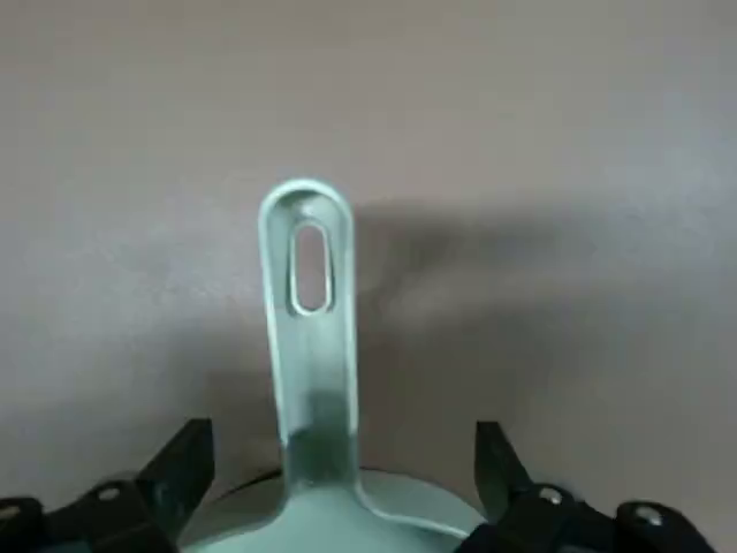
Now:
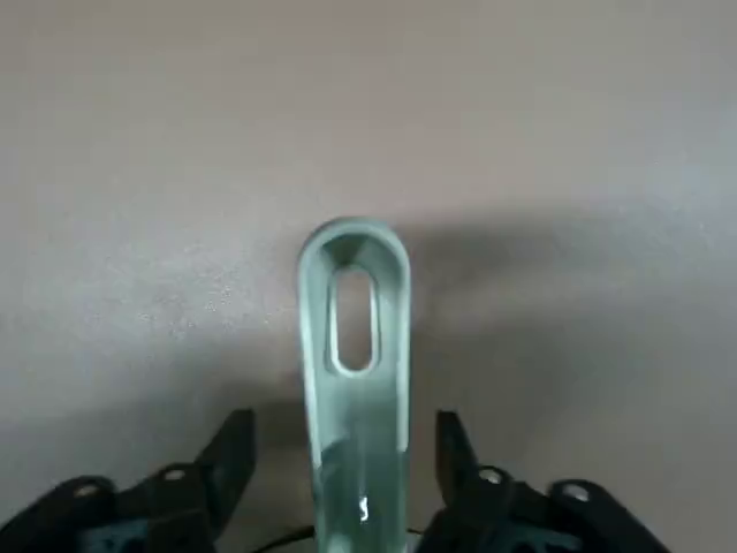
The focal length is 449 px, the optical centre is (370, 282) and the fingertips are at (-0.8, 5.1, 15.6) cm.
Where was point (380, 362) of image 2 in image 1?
[334, 305]
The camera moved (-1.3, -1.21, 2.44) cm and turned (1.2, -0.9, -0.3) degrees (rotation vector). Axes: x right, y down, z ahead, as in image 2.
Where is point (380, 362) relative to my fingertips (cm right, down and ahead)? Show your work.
Match in image 1: (334, 305)
Lens distortion: small
With the camera's turn undone = (334, 305) rotated by (-1.2, 0.9, 0.3) degrees = (341, 314)
Shift in y = 314 - 362 = -48 px
Pixels from centre = 314 - 282 = 32 px
Depth = (focal length * move down - pixels from centre * move ahead) / shift = (449 * (-1.21) - 32 * 2.44) / (-48) = (-543.29 - 78.08) / (-48) = -621.37 / (-48) = 12.9 cm
Right of the camera = (x - centre x) * depth / focal length = (380 - 370) * 12.9 / 449 = 0.3 cm
Down from the camera = (y - centre y) * depth / focal length = (362 - 282) * 12.9 / 449 = 2.3 cm
From the fingertips = (right, down, depth) - fingertips = (0.3, 2.3, 12.9) - (-0.8, 5.1, 15.6) = (1.1, -2.8, -2.7) cm
Would closing now pinch that exact spot? no
